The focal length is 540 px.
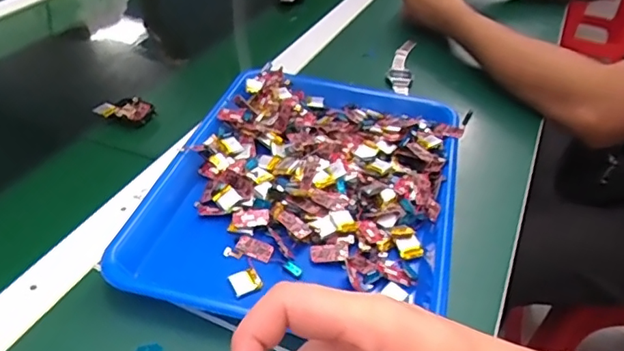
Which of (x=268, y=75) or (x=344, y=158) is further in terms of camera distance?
(x=268, y=75)

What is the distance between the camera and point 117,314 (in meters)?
0.390

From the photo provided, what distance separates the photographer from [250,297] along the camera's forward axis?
39.5 cm

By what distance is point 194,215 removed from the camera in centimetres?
46.0

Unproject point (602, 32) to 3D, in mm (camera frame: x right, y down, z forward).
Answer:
(1192, -587, 2199)

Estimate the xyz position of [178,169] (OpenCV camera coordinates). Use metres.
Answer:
(-0.118, -0.005, 0.475)

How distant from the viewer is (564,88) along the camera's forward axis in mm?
576

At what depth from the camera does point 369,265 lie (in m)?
0.426

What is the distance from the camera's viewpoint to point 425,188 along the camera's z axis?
0.478 m

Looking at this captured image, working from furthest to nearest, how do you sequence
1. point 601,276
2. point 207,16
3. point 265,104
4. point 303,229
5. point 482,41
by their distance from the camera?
point 207,16, point 601,276, point 482,41, point 265,104, point 303,229

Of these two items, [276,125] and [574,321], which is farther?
[574,321]

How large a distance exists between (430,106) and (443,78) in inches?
5.77

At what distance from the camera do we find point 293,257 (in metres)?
0.424

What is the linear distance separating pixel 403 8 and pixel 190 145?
435 mm

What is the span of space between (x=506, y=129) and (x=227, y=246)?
38.5 cm

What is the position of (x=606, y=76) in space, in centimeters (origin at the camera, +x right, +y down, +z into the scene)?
(30.7, -10.3, 55.8)

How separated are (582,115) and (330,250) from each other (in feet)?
1.112

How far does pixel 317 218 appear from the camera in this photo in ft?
1.472

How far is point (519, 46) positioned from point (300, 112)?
271 mm

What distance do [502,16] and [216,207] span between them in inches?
29.59

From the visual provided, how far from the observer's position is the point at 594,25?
2.141m

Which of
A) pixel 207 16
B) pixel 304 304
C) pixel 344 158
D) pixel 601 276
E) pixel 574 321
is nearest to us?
pixel 304 304
